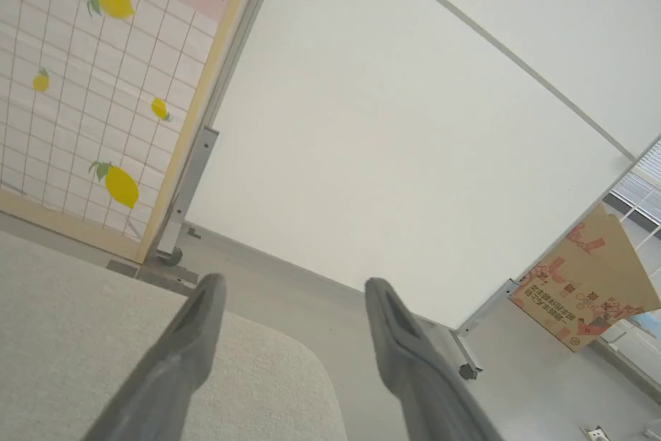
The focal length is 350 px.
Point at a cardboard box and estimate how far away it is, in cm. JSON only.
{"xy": [585, 288], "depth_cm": 193.5}
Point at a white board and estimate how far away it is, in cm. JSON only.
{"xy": [406, 168], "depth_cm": 100.9}
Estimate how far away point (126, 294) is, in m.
0.390
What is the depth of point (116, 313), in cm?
36.2
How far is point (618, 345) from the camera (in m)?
2.277
